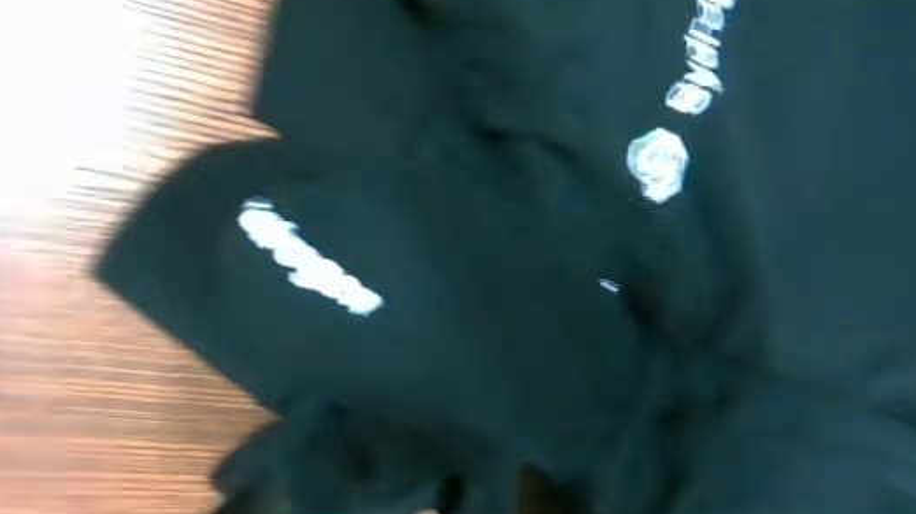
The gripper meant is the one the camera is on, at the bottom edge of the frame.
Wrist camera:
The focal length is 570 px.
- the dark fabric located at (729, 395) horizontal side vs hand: right
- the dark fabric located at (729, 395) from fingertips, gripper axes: 13.7 cm to the right, 7.3 cm down, 12.4 cm forward
